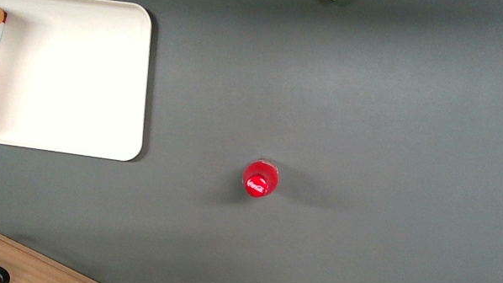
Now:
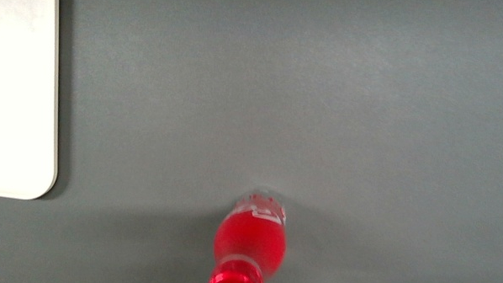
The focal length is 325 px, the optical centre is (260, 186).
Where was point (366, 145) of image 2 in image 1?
[323, 134]
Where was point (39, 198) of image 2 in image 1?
[129, 160]
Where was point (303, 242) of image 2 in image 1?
[286, 190]
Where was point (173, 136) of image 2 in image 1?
[212, 125]
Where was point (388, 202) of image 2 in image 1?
[335, 167]
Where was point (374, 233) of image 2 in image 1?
[327, 185]
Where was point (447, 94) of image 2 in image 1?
[368, 107]
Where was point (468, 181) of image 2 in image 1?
[380, 156]
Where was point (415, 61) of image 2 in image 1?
[351, 87]
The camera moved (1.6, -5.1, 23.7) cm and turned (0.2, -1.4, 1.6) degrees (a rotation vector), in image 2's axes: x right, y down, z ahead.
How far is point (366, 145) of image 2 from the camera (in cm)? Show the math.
Match in image 1: (323, 134)
Lens distortion: small
Without the rotation = (323, 134) rotated by (-0.2, 1.4, -1.6) degrees = (330, 133)
Disparity in x = 330 - 366 = -36 px
Pixels from centre = 330 - 260 = 70 px
Depth = (focal length * move right - pixels from centre * move ahead) / disparity = (325 * 1.6 - 70 * 23.7) / (-36) = (520 - 1659) / (-36) = -1139 / (-36) = 31.6 cm
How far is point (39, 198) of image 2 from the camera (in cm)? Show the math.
Match in image 1: (129, 160)
Lens distortion: small
Without the rotation = (129, 160) rotated by (-0.2, 1.4, -1.6) degrees = (138, 165)
Disparity in x = 138 - 39 = 99 px
Pixels from centre = 138 - 260 = -122 px
Depth = (focal length * move right - pixels from centre * move ahead) / disparity = (325 * 1.6 - (-122) * 23.7) / 99 = (520 - (-2891.4)) / 99 = 3411.4 / 99 = 34.5 cm
